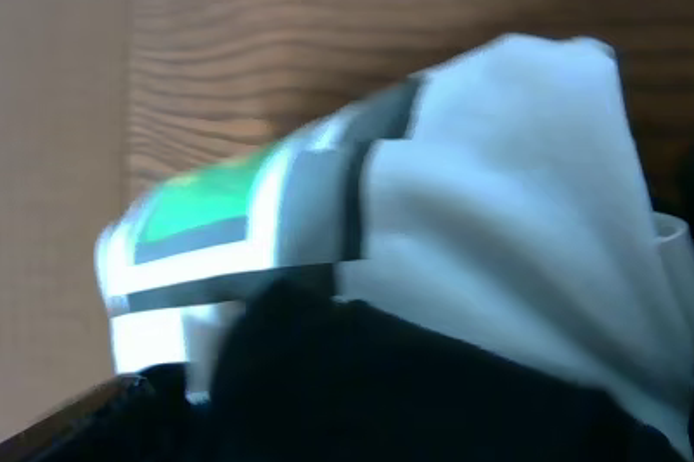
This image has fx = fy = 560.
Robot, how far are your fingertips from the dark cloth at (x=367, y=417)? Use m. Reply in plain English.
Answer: Something like 0.009 meters.
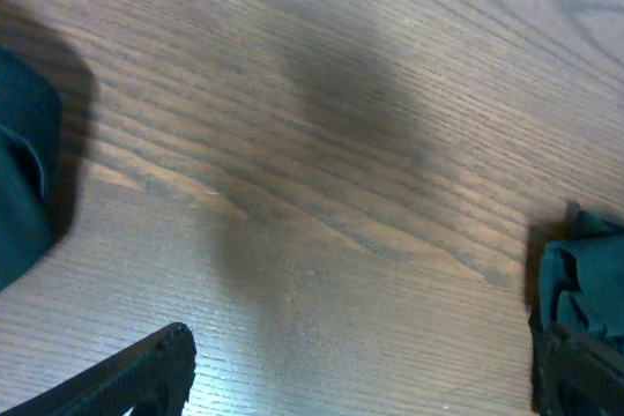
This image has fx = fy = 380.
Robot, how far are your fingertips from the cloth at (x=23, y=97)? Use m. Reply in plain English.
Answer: Something like 0.178 meters.
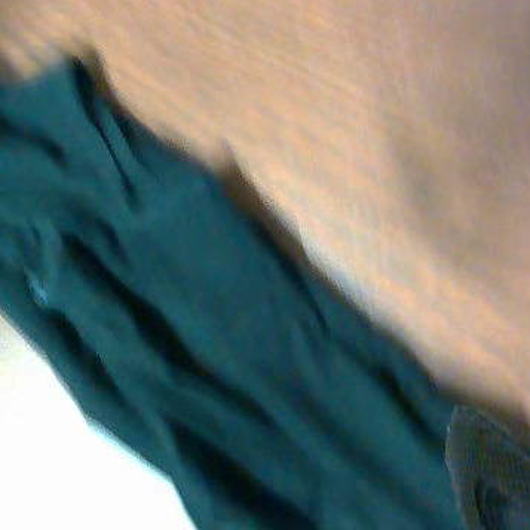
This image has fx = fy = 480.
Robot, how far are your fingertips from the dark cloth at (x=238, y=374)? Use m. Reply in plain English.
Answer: Something like 0.152 meters.
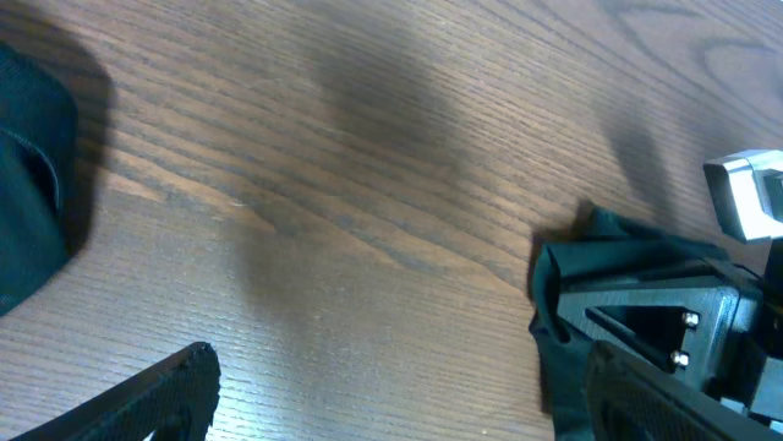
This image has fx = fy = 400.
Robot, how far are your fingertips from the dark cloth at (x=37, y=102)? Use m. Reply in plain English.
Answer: Something like 0.179 meters.
